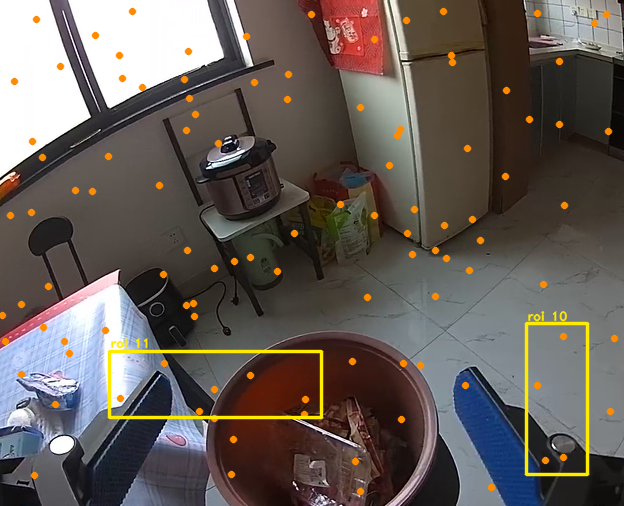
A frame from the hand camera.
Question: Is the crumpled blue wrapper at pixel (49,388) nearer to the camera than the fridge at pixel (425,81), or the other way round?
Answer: the crumpled blue wrapper

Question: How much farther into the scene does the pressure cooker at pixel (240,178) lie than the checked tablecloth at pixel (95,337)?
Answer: 69.6 cm

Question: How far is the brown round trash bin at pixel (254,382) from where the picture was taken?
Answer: 42.8 cm

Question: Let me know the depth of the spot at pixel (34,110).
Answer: 107.3 cm

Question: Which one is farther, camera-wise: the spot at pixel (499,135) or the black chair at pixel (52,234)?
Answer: the spot at pixel (499,135)

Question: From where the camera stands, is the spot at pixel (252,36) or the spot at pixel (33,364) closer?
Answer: the spot at pixel (33,364)

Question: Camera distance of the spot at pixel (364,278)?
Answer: 154.4 cm

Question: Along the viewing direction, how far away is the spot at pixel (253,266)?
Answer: 154.6 cm

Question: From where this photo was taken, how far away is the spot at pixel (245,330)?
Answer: 146.5 cm

